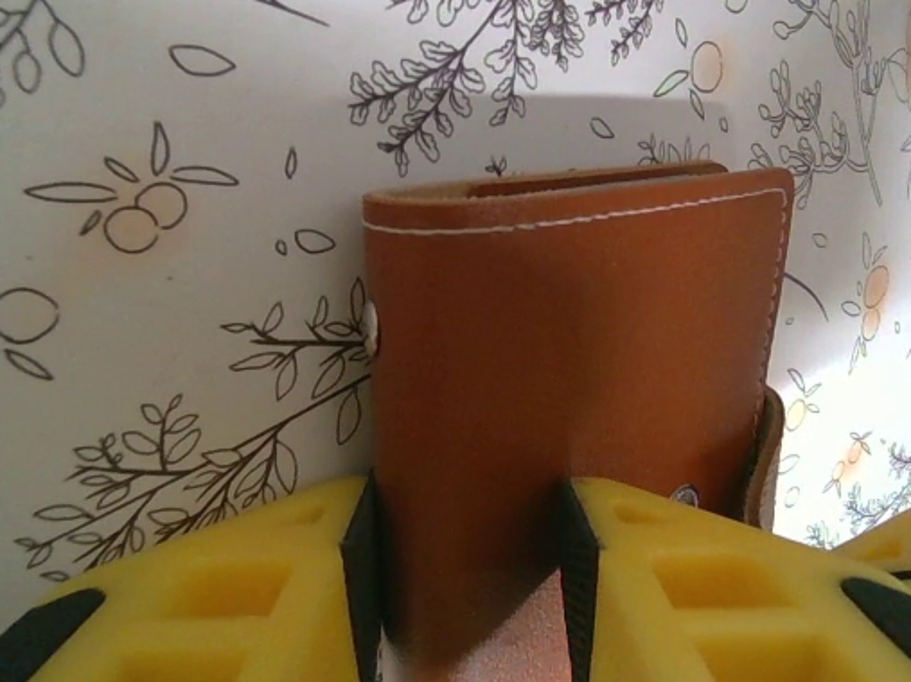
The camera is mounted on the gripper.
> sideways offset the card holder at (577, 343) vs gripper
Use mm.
13 mm right.
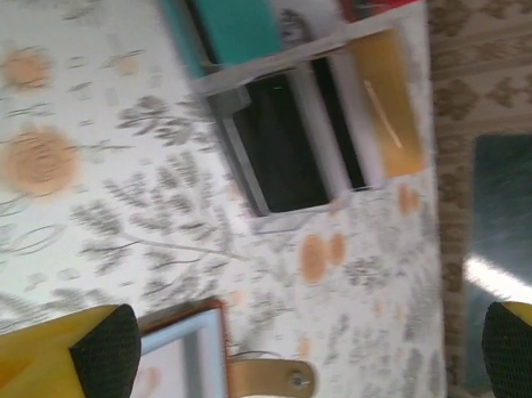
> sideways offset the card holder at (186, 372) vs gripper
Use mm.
60 mm left.
